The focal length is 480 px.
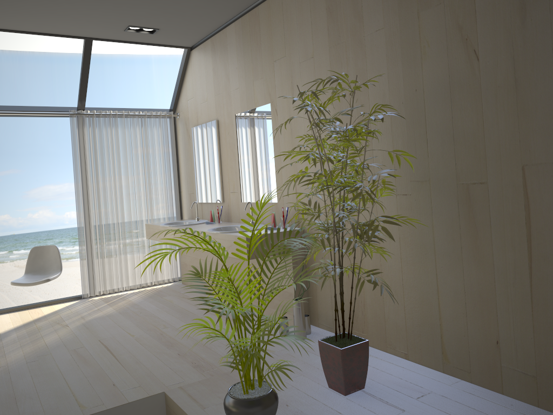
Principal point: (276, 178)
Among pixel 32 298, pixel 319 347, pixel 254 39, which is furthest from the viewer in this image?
pixel 32 298

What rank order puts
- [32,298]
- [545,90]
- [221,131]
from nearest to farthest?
1. [545,90]
2. [221,131]
3. [32,298]

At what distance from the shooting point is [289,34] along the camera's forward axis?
151 inches

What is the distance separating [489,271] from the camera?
97.7 inches

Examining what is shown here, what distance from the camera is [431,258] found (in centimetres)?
279

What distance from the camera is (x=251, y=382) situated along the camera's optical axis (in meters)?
2.24

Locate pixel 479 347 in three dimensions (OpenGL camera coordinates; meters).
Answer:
(1.08, -0.90, -2.55)

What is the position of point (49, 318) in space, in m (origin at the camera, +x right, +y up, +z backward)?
(-2.20, -1.35, -4.63)

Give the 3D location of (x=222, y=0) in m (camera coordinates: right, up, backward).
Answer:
(-0.47, 1.54, -4.13)

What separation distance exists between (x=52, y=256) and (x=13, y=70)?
451 inches

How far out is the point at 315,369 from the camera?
2936 millimetres

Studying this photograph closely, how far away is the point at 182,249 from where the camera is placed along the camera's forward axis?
18.8ft

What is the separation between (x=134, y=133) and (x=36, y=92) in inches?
416

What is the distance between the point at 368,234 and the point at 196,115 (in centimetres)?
352

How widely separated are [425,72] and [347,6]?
2.79ft

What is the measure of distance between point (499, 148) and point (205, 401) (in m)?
2.04

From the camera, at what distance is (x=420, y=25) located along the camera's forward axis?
2.75 m

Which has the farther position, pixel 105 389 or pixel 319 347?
pixel 105 389

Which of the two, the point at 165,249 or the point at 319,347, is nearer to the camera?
the point at 165,249

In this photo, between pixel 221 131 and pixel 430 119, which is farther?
pixel 221 131

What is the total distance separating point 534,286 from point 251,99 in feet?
9.38

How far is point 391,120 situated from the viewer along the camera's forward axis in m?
2.99

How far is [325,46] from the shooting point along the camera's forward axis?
3473 mm
